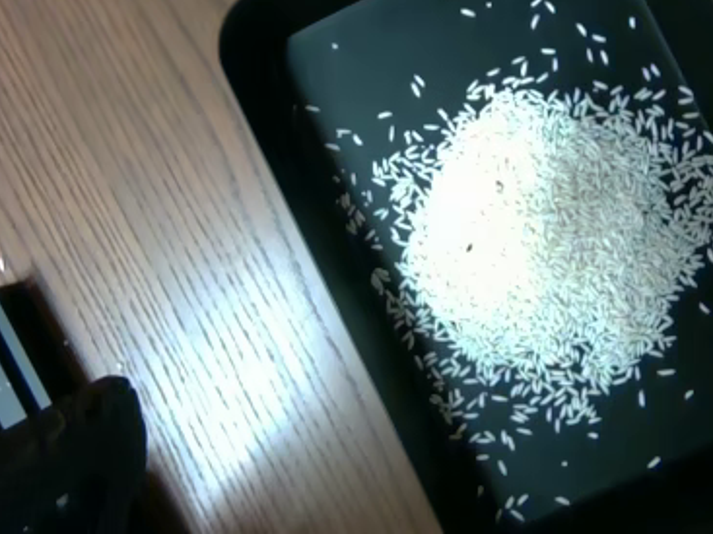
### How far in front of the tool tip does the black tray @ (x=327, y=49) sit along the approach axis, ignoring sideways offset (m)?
0.216 m

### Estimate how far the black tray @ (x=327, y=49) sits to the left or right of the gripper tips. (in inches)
1.9 in to the left

